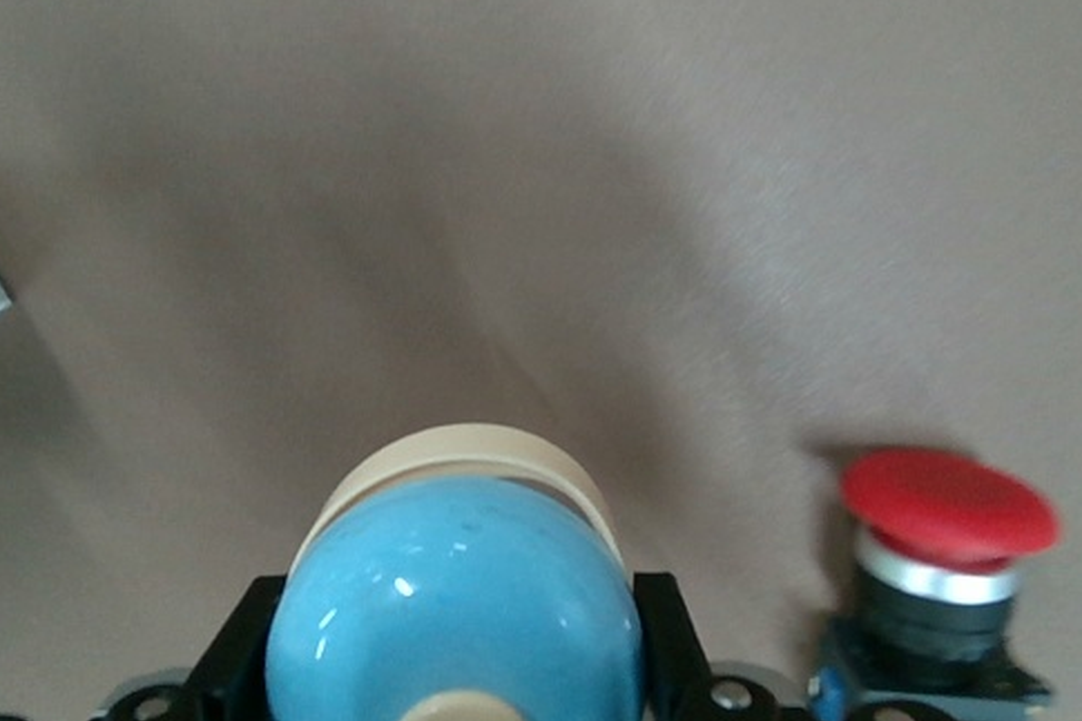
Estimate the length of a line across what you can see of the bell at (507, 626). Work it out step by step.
Physical size ≈ 5.4 cm
Endpoints: (271, 626), (639, 626)
Size in pixels = 639 − 271 = 368 px
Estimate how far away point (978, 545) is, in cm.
15.2
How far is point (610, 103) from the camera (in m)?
0.178
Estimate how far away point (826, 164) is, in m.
0.177
